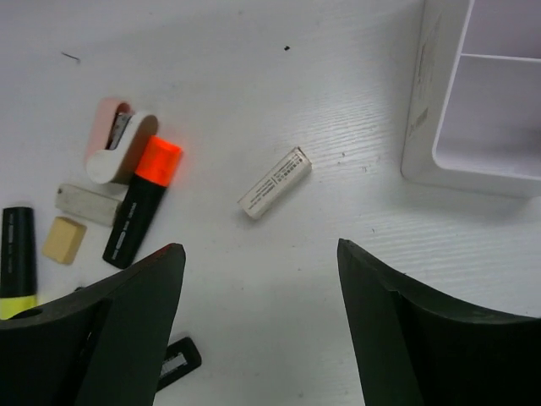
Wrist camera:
the beige eraser depth from viewpoint (m) ... 0.263
gripper advance to level with the orange-ended marker (m) ... 0.093
the beige eraser offset from gripper (L/R) (m) ... 0.158 left
required lateral move for the white organiser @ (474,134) ... right
sideways alignment to the orange-ended marker (m) ... 0.084 left
